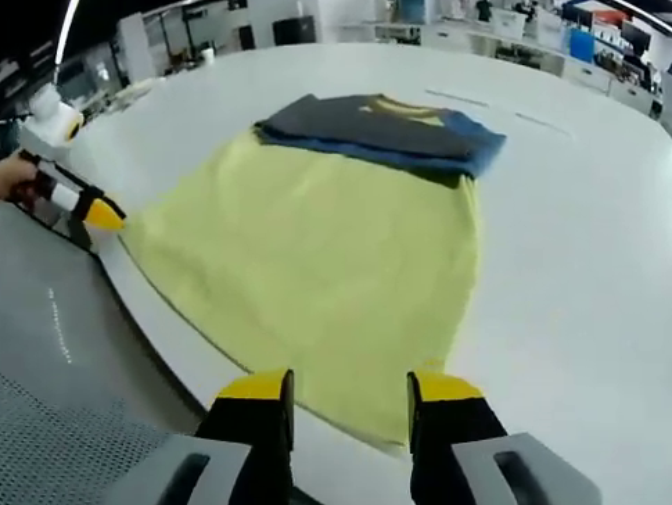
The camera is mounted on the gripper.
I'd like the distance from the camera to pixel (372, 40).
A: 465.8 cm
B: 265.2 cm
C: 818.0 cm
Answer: B: 265.2 cm
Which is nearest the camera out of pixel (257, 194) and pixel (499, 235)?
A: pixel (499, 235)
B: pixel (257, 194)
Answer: A: pixel (499, 235)
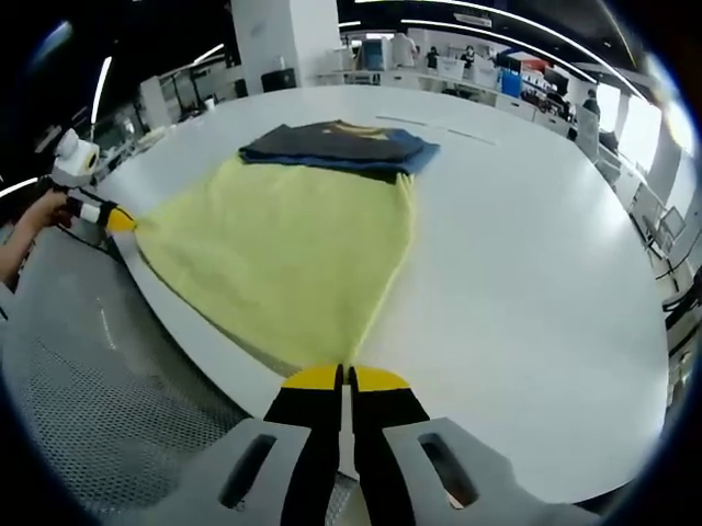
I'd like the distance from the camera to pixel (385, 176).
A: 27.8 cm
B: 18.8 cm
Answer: A: 27.8 cm
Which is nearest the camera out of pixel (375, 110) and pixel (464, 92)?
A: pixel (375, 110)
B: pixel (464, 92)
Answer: A: pixel (375, 110)
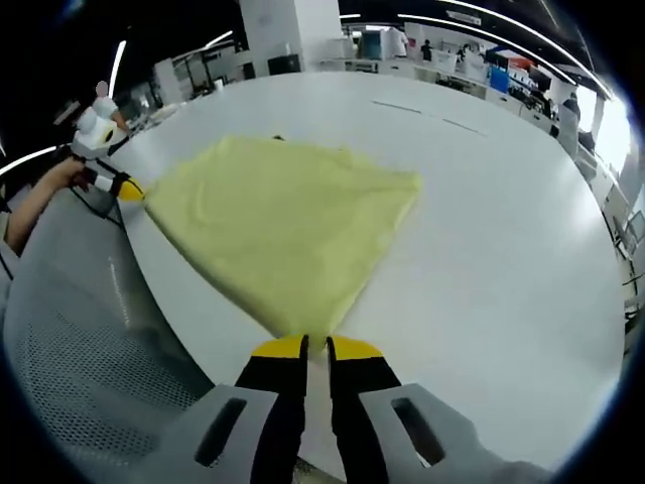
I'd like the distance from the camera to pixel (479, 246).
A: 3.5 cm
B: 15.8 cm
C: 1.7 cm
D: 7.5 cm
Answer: B: 15.8 cm
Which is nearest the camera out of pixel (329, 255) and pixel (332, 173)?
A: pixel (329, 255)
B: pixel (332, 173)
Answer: A: pixel (329, 255)
